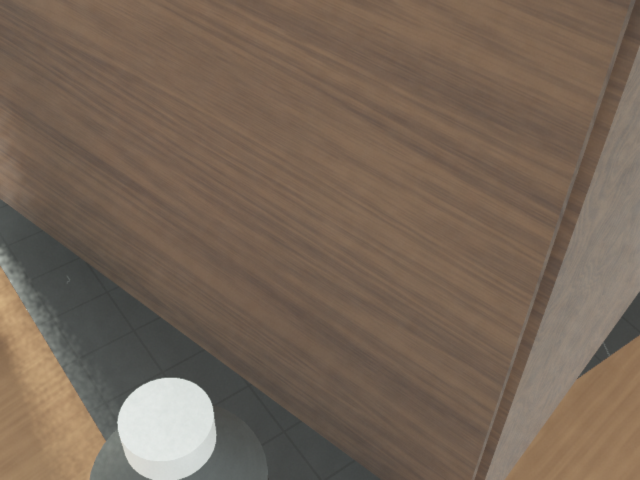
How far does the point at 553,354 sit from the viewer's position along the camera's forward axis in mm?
323

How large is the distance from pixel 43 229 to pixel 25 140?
0.076 meters

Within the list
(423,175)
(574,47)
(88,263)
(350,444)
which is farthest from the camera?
(88,263)

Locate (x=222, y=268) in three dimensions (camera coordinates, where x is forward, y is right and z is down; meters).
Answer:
(0.377, -0.044, 0.013)

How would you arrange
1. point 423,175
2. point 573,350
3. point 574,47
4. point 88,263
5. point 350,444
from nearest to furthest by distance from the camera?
point 574,47, point 423,175, point 573,350, point 350,444, point 88,263

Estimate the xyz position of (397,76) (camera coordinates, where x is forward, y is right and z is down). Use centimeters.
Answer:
(23.8, 2.2, -4.6)

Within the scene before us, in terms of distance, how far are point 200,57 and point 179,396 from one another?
117 mm

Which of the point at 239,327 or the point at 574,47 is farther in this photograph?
the point at 239,327

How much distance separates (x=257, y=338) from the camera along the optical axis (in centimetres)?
39.5

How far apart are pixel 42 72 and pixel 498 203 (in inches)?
9.23

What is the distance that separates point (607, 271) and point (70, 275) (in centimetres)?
29.4

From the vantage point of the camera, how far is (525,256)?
24.6 centimetres

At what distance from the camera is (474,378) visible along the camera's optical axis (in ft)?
0.981

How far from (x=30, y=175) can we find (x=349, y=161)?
253mm

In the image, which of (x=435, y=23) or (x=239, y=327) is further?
(x=239, y=327)

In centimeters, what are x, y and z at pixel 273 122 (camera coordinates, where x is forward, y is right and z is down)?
(28.9, -1.6, -4.0)

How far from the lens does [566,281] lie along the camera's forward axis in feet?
0.868

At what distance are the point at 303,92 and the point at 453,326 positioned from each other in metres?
0.095

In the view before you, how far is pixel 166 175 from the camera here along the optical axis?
1.183 ft

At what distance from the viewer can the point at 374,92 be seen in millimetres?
248

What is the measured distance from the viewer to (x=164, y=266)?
417 millimetres

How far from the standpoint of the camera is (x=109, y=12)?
0.315 meters
